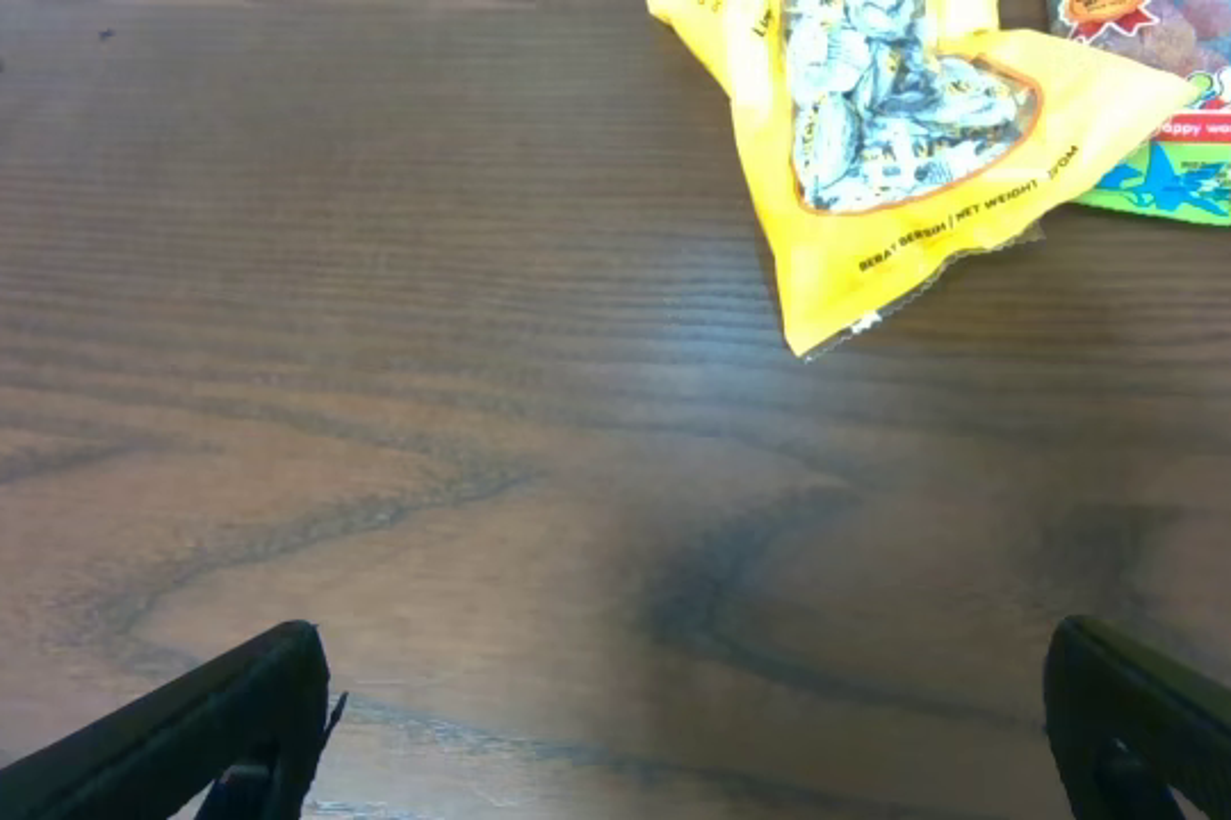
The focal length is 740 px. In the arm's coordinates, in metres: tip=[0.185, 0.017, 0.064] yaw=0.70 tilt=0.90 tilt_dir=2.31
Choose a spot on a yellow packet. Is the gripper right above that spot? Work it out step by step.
Yellow packet: pixel (926, 124)
Where the gripper would land: (690, 723)
Offset right in the image ≈ 0.061 m
Offset up in the image ≈ 0.137 m
Image right, in the arm's axes = (cos(yaw), sin(yaw)) = (cos(0.70), sin(0.70)) = (0.765, 0.644)
Image up, in the arm's axes = (-sin(yaw), cos(yaw)) = (-0.644, 0.765)
Move = offset right × image right + offset up × image up = 0.061 × (0.765, 0.644) + 0.137 × (-0.644, 0.765) = (-0.042, 0.144) m
Goal = tip + move = (0.185, 0.017) + (-0.042, 0.144) = (0.143, 0.161) m
Distance to move = √((-0.042)² + 0.144²) = 0.150 m
Lined up (within 0.02 m)? 0.150 ≥ 0.02, so no
